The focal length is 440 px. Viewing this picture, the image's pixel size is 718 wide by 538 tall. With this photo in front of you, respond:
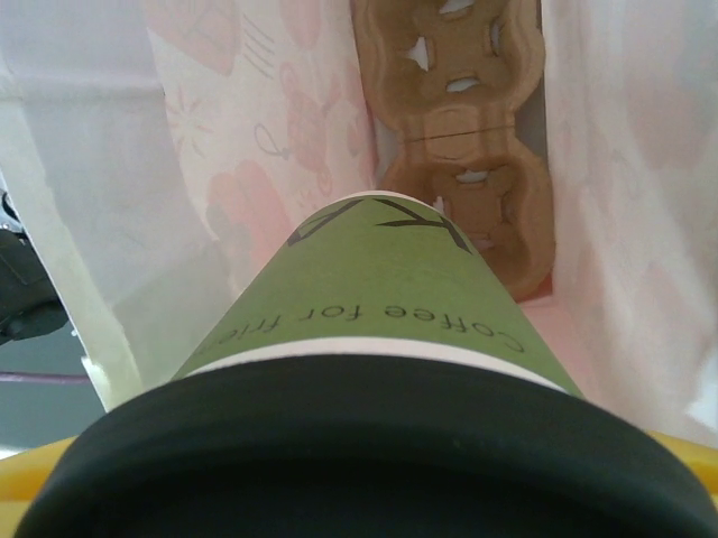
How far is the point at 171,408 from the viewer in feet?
0.18

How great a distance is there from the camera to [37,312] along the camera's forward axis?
1.090ft

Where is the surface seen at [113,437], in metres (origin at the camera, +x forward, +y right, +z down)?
(0.054, -0.030, 0.021)

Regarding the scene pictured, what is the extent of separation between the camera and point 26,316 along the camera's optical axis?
1.070ft

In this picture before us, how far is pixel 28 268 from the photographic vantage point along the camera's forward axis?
33.3cm

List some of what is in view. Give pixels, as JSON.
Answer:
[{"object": "brown pulp carrier", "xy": [466, 146]}, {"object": "takeout coffee", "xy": [381, 303]}]

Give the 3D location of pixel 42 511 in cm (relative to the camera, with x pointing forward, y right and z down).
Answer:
(5.7, -4.1, 3.2)

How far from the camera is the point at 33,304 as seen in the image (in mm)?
325

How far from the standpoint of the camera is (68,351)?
1.691ft

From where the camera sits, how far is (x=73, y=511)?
5.6cm

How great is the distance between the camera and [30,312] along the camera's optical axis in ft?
1.08
